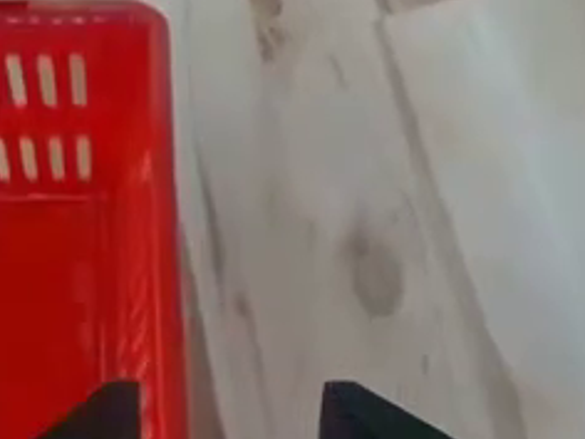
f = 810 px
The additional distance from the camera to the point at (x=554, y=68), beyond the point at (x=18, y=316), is 7 cm.
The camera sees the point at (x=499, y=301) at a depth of 29 cm.
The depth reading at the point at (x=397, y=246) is 30 cm.
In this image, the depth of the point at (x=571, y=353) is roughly 28 cm.
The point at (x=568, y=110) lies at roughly 31 cm from the camera.
